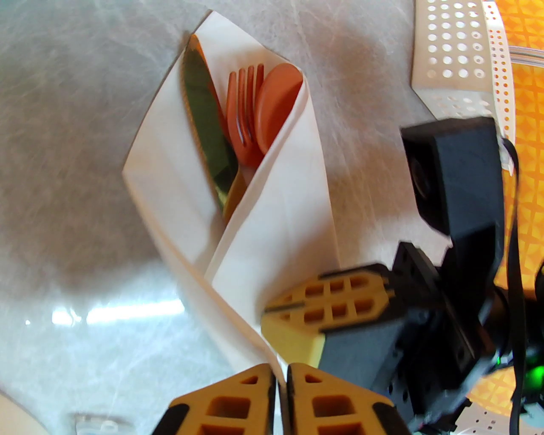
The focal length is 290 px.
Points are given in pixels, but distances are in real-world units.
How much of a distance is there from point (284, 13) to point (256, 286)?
0.485 ft

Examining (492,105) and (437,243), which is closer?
(492,105)

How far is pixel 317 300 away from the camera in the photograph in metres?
0.134

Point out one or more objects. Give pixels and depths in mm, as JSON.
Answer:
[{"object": "dark-bladed knife", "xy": [205, 132], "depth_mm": 114}, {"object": "paper napkin", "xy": [276, 229], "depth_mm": 136}]

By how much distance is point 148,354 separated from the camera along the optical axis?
0.124 m

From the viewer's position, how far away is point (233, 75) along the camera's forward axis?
115 mm

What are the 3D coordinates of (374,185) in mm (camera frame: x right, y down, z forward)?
(75, -30, 202)

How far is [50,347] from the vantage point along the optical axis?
0.090 meters

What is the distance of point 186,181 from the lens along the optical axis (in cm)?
11.9

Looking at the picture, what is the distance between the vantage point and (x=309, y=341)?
4.43 inches

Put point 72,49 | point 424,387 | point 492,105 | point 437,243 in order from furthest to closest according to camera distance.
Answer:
point 437,243 > point 492,105 > point 424,387 > point 72,49

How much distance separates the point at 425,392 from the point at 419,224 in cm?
20.5

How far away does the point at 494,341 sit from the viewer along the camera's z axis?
0.103 m

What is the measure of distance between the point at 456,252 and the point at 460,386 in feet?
0.205

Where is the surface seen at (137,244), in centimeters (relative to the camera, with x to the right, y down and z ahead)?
(-5.8, 0.8, 11.1)

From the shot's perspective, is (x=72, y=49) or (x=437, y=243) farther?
(x=437, y=243)

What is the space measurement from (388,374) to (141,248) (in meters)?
0.132

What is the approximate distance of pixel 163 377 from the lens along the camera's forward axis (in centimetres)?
13.2
